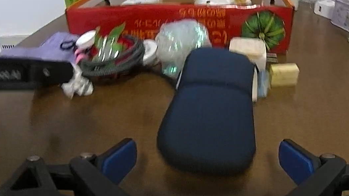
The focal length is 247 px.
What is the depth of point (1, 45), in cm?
93.9
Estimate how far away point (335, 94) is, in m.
0.254
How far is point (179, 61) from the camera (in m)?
0.264
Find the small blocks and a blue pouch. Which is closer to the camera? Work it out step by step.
Small blocks: pixel (284, 73), depth ≈ 25.7 cm
Blue pouch: pixel (209, 109), depth ≈ 18.5 cm
Comparison: 18.5 < 25.7
Closer to the camera: blue pouch
